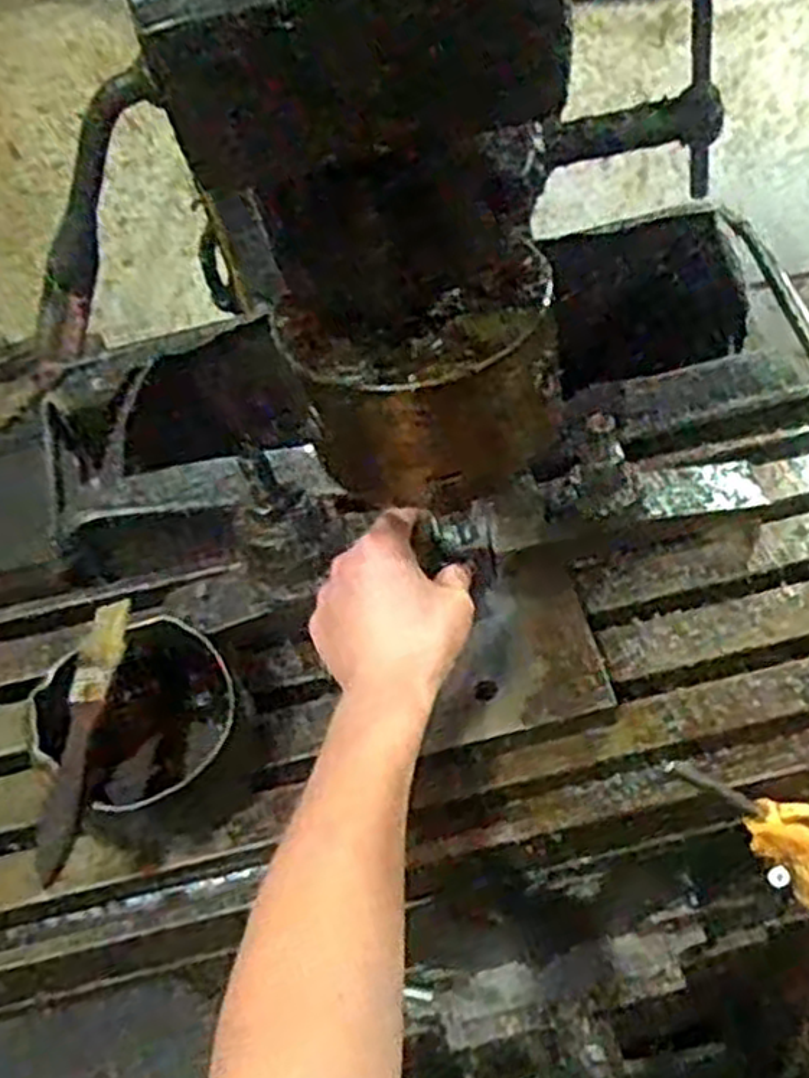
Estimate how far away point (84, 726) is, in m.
0.474
